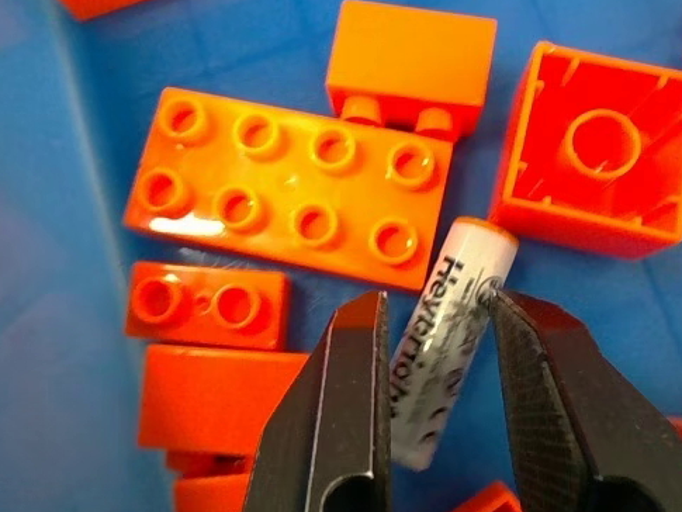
Depth comparison of point 433,408 and point 561,342: the farther is point 433,408.
Of point 674,439 and the single battery at 449,343, the one farther from the camera is the single battery at 449,343.
The actual distance between the upturned square brick at 601,145 and the single battery at 449,343 is close to 5 centimetres.
The distance from the camera to the eight-stud plate at 290,187 is 11 centimetres.
In the real scene, the eight-stud plate at 290,187 and point 674,439 are separated by 8 centimetres, point to point.
The scene depth at the upturned square brick at 601,145 is 11 centimetres.
The range from the camera to point 456,417 is 11 centimetres.
In this image, the depth of point 172,469 is roughly 10 centimetres.
